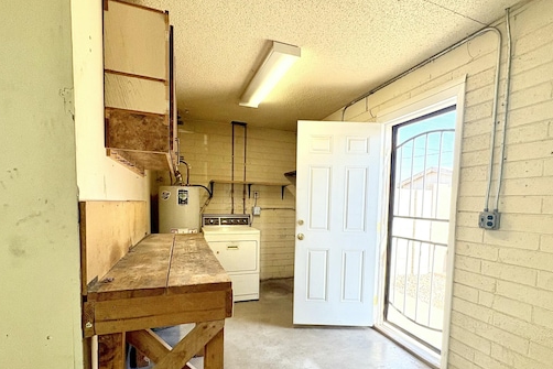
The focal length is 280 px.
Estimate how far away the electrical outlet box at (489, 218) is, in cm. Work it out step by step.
Edge pixels: (478, 220), (500, 220)
Real size ~ 12.7 cm
Size in pixels = 500 - 478 = 22 px
Distance from the camera = focal length * real size / size in pixels = 280 * 12.7 / 22 = 161.6 cm
